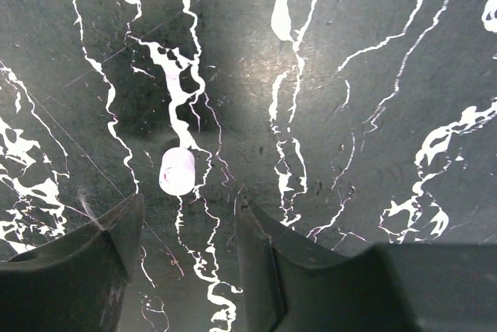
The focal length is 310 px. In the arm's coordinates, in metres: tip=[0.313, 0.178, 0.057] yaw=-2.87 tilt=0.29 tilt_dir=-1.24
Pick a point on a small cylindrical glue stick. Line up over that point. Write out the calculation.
Small cylindrical glue stick: pixel (177, 172)
Going straight down, the gripper lands at: (189, 170)
Gap right in the picture: about -0.006 m
Gap up in the picture: about 0.001 m
Picture right, in the arm's axes = (cos(yaw), sin(yaw)) = (cos(-2.87), sin(-2.87)) = (-0.963, -0.268)
Picture up, in the arm's axes = (-sin(yaw), cos(yaw)) = (0.268, -0.963)
Move = gap right * picture right + gap up * picture up = -0.006 * (-0.963, -0.268) + 0.001 * (0.268, -0.963) = (0.006, 0.001) m
New position = tip + move = (0.313, 0.178) + (0.006, 0.001) = (0.319, 0.179) m
Length of the move = sqrt(0.006^2 + 0.001^2) = 0.006 m
Already lined up (within 0.02 m)? 0.006 < 0.02, so yes
